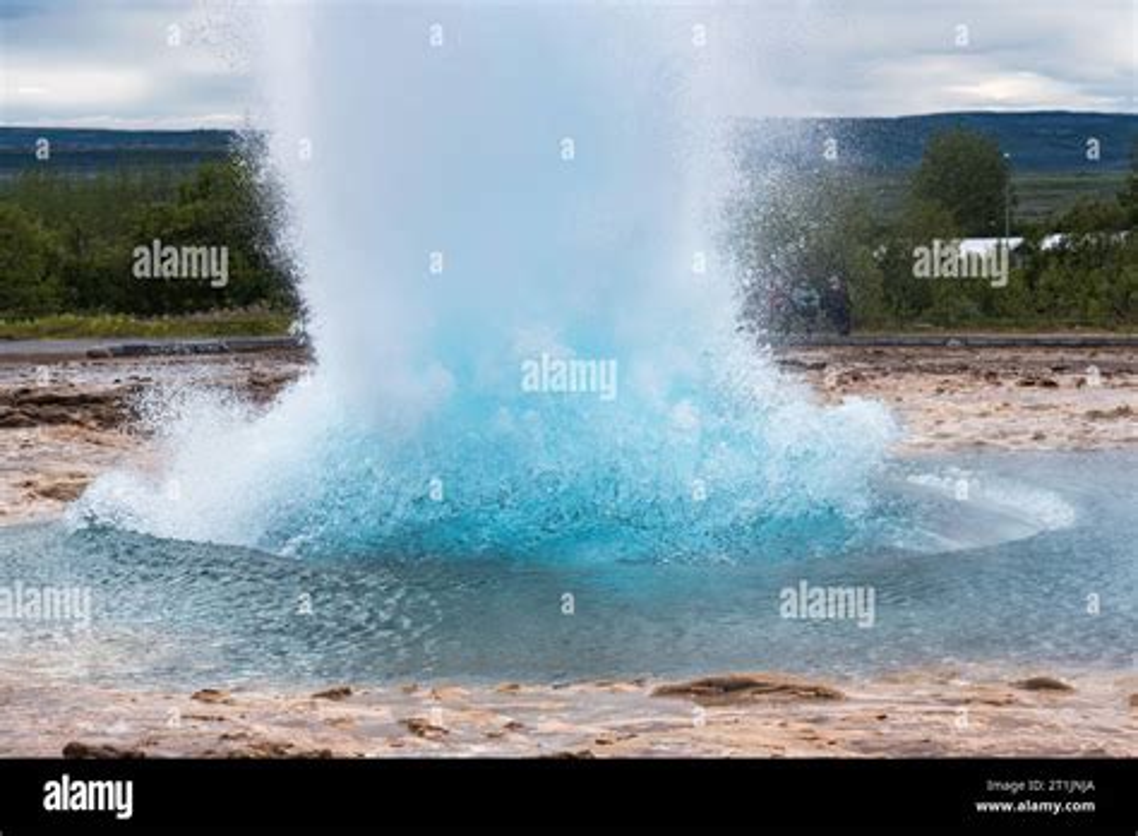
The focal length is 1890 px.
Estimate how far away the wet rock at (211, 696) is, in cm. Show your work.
Endpoints: (190, 697), (231, 697)
Actual span ≈ 17.2 cm
Span in the image = 231 - 190 = 41 px
Distance = focal length · actual span / span in the image = 1890 · 17.2 / 41 = 792.9 cm
